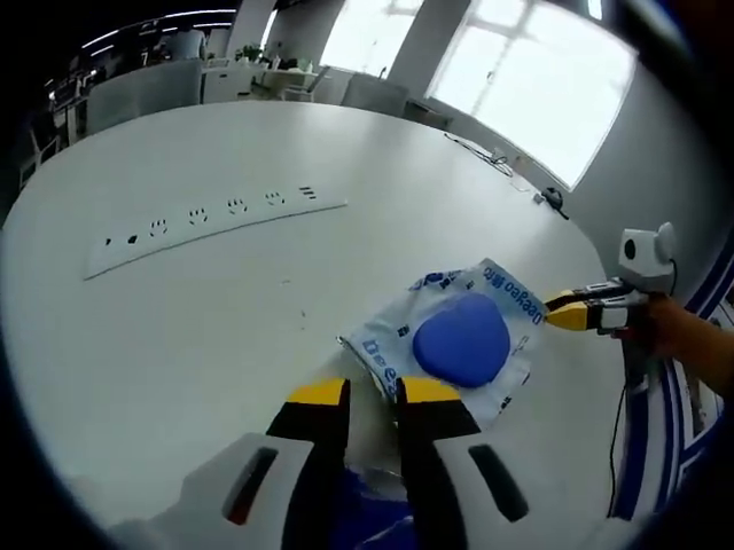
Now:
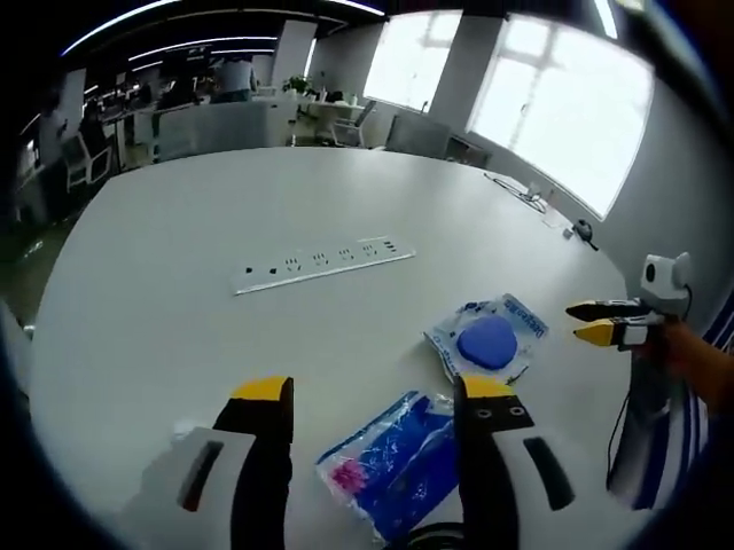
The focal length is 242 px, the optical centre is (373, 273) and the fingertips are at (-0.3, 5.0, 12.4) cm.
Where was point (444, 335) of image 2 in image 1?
[388, 334]
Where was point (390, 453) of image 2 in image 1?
out of view
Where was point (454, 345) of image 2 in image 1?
[407, 350]
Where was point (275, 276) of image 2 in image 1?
[136, 246]
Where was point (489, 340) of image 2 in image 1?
[466, 336]
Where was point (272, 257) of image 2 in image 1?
[139, 222]
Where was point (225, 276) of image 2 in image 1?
[81, 254]
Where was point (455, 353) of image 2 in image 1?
[409, 363]
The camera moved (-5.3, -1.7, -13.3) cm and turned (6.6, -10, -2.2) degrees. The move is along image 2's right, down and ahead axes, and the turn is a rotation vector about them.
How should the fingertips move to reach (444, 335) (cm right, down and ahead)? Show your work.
In image 1: (388, 334)
Lens distortion: too large to triangulate
Depth by eye ≈ 28.0 cm
Right of the camera ≈ 8.6 cm
Down from the camera ≈ 7.6 cm
From the fingertips = (right, down, depth) - fingertips = (8.6, 7.6, 28.0) - (-0.3, 5.0, 12.4) = (8.9, 2.6, 15.6) cm
Would closing now pinch that exact spot? no
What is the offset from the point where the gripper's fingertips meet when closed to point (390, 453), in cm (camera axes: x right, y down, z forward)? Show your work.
In image 1: out of view, so can't triangulate
Depth by eye ≈ 16.5 cm
Right of the camera ≈ 1.4 cm
Down from the camera ≈ 15.5 cm
From the fingertips = (right, down, depth) - fingertips = (1.4, 15.5, 16.5) - (-0.3, 5.0, 12.4) = (1.7, 10.5, 4.1) cm
Would closing now pinch that exact spot? no
